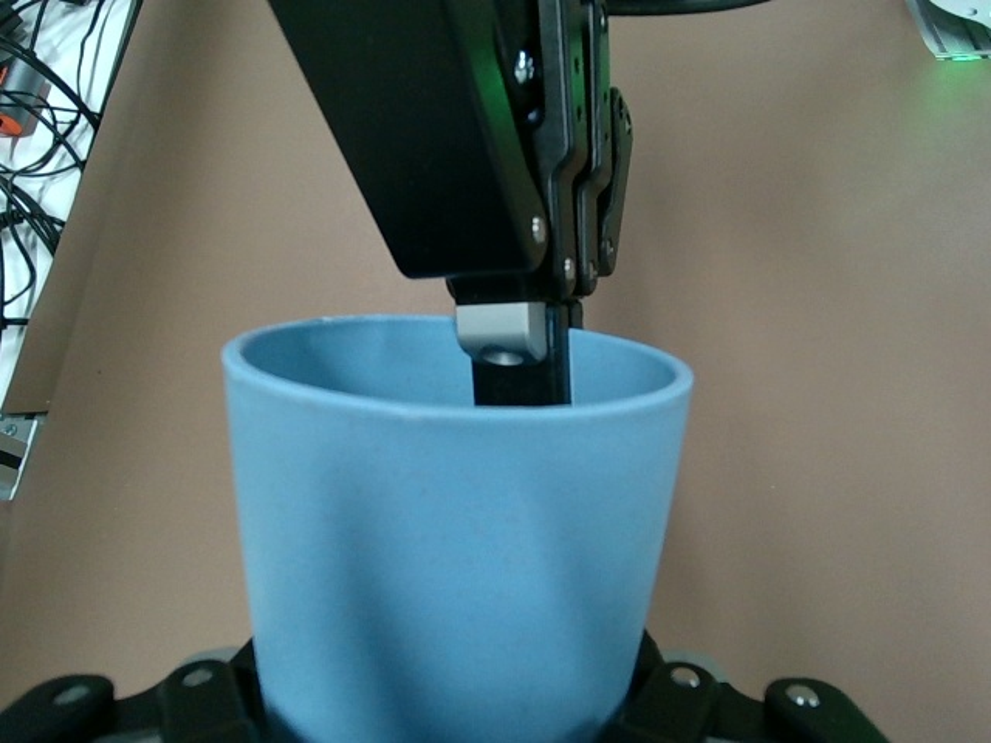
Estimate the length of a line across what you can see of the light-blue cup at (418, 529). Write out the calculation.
True size ≈ 6.7 cm
Edges: (240, 529), (665, 529)
Apparent size = 665 - 240 = 425 px
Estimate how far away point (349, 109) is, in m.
0.115
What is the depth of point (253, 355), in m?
0.097
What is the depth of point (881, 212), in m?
0.555
